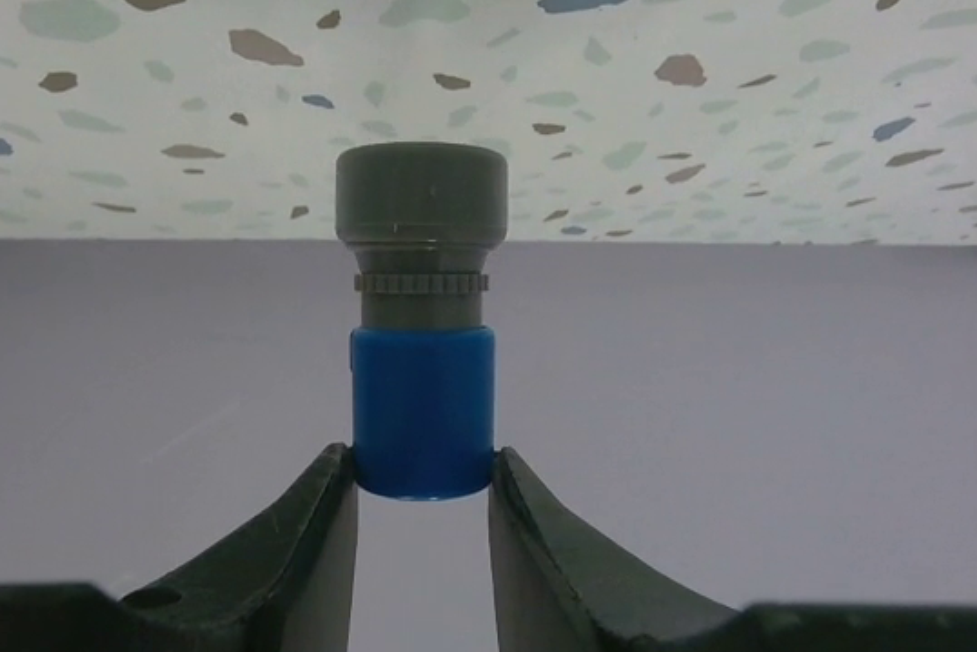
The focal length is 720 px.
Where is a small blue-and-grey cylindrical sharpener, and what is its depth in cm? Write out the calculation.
Pixel: (420, 204)
Edge pixels: (421, 142), (421, 498)
Size in pixels = 498 - 142 = 356 px
Real size ≈ 5.9 cm
Distance from the camera = focal length × real size / size in pixels = 720 × 5.9 / 356 = 11.9 cm
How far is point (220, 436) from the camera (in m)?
0.398
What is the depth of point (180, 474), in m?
0.392
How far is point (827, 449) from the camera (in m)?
0.469
